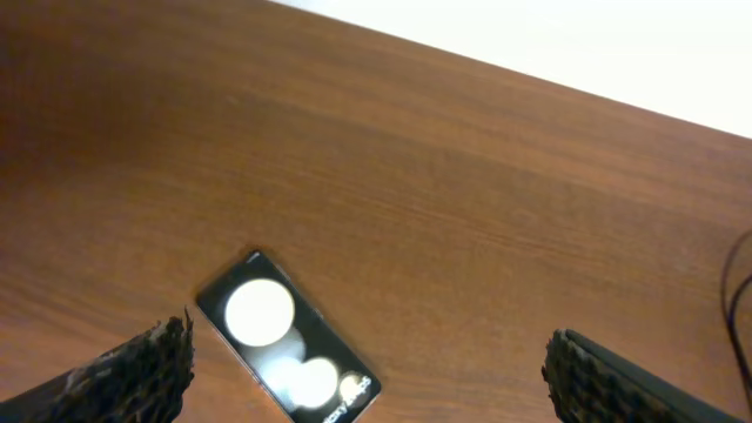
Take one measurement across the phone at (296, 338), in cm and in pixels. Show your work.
True size ≈ 7.1 cm
Edges: (254, 376), (322, 317)
Apparent size = √((322 - 254)² + (376 - 317)²) = 90 px
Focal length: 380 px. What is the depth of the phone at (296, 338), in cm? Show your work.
Depth = focal length · true size / apparent size = 380 · 7.1 / 90 = 30.0 cm
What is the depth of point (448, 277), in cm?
37.0
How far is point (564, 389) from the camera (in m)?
0.092
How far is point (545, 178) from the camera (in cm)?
43.4
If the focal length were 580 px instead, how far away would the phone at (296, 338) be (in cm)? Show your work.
Depth = focal length · true size / apparent size = 580 · 7.1 / 90 = 45.8 cm
